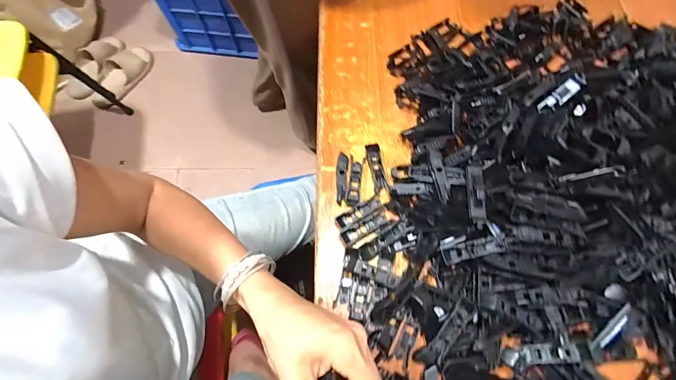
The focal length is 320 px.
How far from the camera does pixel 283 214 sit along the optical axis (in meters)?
0.553

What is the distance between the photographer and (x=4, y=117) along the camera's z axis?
183 millimetres

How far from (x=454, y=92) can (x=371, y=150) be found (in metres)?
0.136

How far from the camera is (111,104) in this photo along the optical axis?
43.36 inches

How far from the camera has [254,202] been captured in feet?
1.805

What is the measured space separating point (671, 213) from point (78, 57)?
1.590m

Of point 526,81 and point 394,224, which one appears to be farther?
point 526,81

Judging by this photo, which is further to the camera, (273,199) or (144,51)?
(144,51)

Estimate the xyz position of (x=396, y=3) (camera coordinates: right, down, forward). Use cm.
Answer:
(9.8, -31.3, 54.3)

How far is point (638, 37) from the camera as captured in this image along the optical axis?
494 mm

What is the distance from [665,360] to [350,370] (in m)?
0.369

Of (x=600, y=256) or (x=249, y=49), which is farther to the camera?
(x=249, y=49)

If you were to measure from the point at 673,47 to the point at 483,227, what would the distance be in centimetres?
42.5

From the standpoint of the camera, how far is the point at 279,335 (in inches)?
9.38

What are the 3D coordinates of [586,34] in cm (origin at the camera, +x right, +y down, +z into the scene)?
(38.0, -23.8, 49.5)

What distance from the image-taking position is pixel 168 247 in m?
0.318

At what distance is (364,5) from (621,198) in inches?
17.59

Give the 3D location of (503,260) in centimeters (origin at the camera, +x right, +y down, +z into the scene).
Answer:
(17.1, 7.3, 33.5)

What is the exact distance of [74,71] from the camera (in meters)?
0.923

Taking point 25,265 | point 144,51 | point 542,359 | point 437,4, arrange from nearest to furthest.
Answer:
point 25,265 → point 542,359 → point 437,4 → point 144,51

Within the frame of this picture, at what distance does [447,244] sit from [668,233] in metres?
0.212

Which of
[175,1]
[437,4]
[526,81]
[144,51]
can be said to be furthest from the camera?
[144,51]

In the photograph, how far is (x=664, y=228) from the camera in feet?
1.063
